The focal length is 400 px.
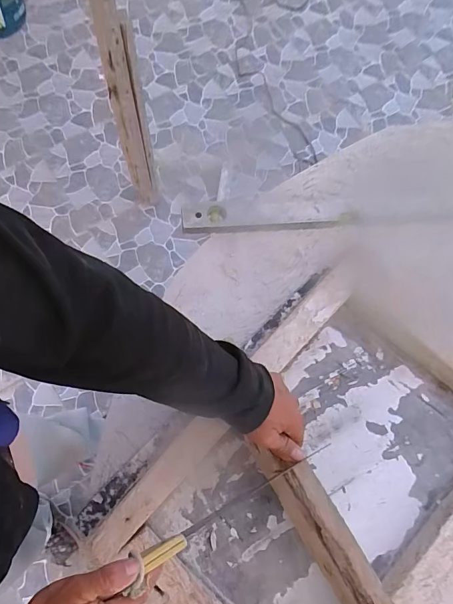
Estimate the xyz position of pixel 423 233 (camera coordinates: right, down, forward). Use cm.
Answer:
(33.0, -9.1, 83.5)

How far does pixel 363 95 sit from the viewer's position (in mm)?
1968

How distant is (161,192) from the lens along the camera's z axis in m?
1.72

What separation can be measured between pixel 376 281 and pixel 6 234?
0.65 meters

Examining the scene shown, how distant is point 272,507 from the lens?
0.55 m

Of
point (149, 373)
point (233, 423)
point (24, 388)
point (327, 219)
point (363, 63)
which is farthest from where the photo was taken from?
point (363, 63)

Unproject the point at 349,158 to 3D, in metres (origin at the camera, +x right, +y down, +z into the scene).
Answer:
(0.203, -0.231, 0.869)

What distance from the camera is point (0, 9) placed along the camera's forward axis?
1.82 m

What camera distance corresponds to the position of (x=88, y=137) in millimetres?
1752

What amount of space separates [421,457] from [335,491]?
0.469ft

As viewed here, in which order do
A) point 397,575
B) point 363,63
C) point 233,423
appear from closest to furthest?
point 233,423
point 397,575
point 363,63

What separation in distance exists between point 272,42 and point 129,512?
195.3 cm

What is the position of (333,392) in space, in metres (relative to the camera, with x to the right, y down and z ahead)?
(0.157, 0.161, 0.654)

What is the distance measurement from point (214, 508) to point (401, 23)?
221.3cm

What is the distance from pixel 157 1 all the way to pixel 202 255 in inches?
63.27

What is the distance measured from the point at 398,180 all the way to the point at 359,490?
0.57 m

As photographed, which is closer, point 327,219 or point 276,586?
point 276,586

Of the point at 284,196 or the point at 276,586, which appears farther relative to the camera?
the point at 284,196

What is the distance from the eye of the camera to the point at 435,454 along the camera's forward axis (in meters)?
0.64

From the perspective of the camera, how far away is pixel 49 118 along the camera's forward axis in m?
1.77

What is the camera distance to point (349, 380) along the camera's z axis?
2.190 feet

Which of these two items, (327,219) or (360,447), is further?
(327,219)

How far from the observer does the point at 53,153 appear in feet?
5.52
